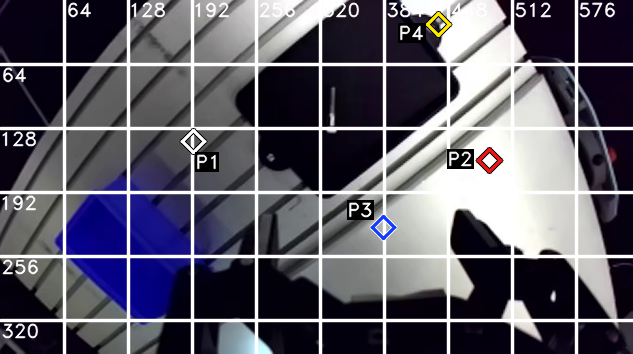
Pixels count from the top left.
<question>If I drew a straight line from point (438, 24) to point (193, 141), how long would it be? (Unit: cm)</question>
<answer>Around 30 cm.</answer>
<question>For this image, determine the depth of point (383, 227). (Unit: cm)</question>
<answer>Around 42 cm.</answer>
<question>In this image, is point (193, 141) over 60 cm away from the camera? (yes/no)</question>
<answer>No.</answer>
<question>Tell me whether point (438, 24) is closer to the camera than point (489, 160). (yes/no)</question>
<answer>Yes.</answer>
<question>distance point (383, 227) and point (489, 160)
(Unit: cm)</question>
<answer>Around 15 cm.</answer>
